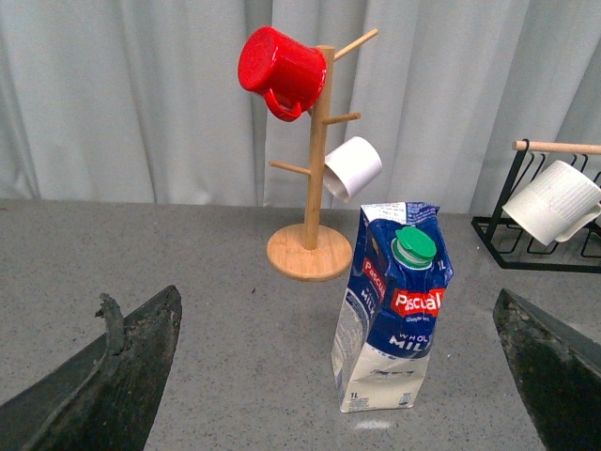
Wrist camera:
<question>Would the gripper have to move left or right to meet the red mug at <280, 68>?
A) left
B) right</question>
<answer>A</answer>
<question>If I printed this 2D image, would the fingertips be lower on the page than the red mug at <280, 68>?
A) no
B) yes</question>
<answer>B</answer>
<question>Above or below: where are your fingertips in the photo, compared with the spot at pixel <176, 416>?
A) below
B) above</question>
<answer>B</answer>
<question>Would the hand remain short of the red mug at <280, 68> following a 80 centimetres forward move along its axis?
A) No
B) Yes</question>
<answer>A</answer>
